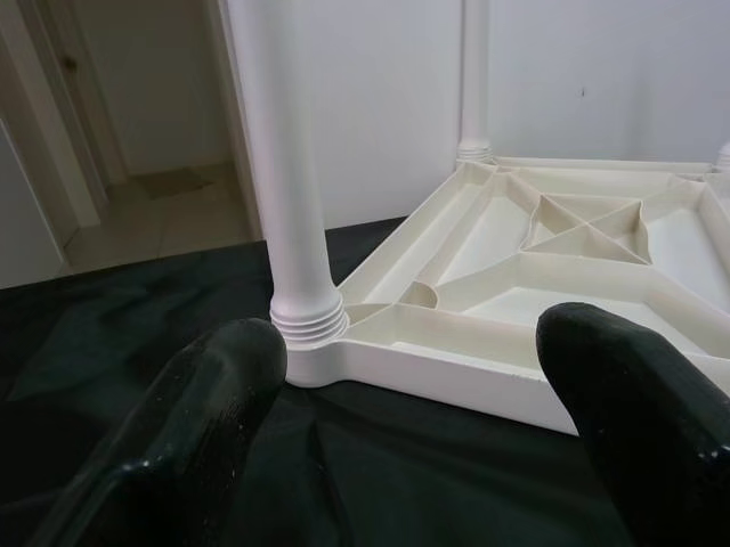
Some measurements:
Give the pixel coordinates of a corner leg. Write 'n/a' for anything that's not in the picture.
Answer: (x=291, y=171)
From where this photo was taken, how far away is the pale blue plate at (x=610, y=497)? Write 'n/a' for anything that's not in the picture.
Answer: n/a
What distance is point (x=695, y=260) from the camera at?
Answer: Approximately 431 millimetres.
